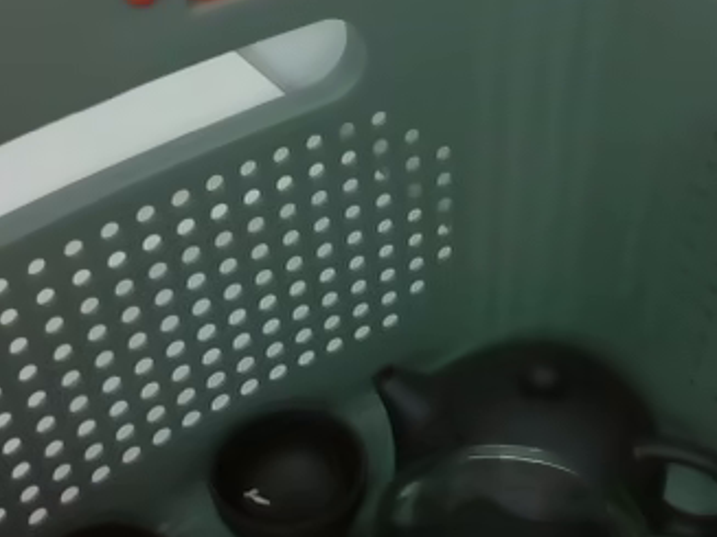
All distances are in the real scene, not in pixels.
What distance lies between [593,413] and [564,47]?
0.100 m

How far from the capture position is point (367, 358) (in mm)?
422

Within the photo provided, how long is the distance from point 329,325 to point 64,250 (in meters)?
0.099

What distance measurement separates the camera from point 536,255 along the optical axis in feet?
1.346

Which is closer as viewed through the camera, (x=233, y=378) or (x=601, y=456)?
(x=601, y=456)

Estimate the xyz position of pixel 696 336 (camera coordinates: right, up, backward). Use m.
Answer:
(0.103, -0.021, -0.397)

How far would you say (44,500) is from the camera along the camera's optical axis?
381 millimetres

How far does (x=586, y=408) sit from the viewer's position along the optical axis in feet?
1.180

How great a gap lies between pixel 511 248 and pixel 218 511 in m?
0.118

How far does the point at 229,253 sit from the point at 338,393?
0.078 meters

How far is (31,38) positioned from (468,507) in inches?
6.00

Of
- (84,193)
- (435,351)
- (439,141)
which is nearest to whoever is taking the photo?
(84,193)

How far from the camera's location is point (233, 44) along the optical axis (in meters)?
0.323

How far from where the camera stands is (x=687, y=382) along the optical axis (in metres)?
0.413

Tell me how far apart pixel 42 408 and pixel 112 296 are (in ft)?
0.118

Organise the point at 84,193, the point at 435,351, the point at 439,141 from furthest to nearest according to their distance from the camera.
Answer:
the point at 435,351
the point at 439,141
the point at 84,193

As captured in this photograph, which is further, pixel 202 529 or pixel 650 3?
pixel 202 529

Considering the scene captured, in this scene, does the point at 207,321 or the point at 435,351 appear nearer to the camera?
the point at 207,321

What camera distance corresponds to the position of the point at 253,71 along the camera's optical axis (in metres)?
0.412

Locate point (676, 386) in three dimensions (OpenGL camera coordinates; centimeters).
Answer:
(10.1, -3.8, -41.8)

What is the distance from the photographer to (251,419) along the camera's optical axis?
0.407m

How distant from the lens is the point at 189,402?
1.286ft

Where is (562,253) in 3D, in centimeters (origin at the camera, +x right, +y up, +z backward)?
(6.3, 0.5, -40.6)
